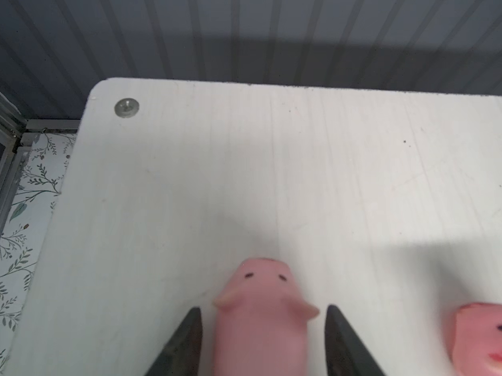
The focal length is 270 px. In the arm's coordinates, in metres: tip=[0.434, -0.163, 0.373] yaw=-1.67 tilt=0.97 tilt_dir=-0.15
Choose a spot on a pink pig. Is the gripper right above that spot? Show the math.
Pink pig: pixel (261, 343)
Spot straight below the gripper: (260, 324)
Offset right in the picture: about -0.001 m
Offset up in the picture: about -0.005 m
Picture right, in the arm's axes = (cos(yaw), sin(yaw)) = (cos(-1.67), sin(-1.67)) = (-0.099, -0.995)
Picture up, in the arm's axes = (-sin(yaw), cos(yaw)) = (0.995, -0.099)
Move = offset right * picture right + offset up * picture up = -0.001 * (-0.099, -0.995) + (-0.005) * (0.995, -0.099) = (-0.005, 0.001) m
Goal = tip + move = (0.434, -0.163) + (-0.005, 0.001) = (0.429, -0.162) m
Length of the move = sqrt((-0.005)^2 + 0.001^2) = 0.005 m
Lined up (within 0.02 m)? 0.005 < 0.02, so yes
